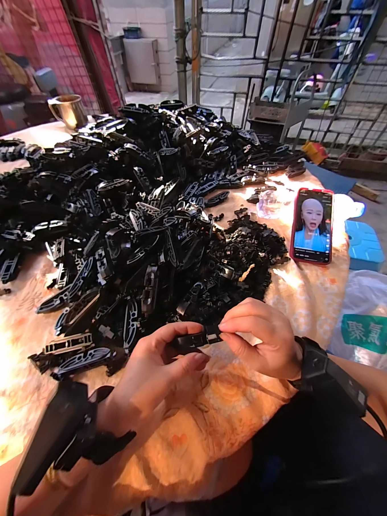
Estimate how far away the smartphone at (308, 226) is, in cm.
40.4
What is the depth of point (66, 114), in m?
0.717
